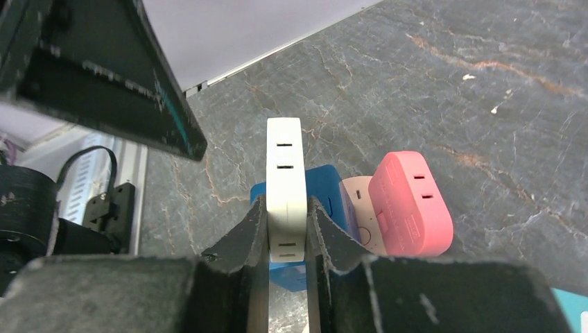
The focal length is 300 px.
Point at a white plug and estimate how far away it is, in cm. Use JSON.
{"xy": [284, 164], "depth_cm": 13.0}
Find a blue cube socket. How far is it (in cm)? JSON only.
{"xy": [325, 187], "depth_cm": 18.5}
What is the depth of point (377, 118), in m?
0.304
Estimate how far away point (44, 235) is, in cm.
23.7
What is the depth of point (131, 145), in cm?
43.2
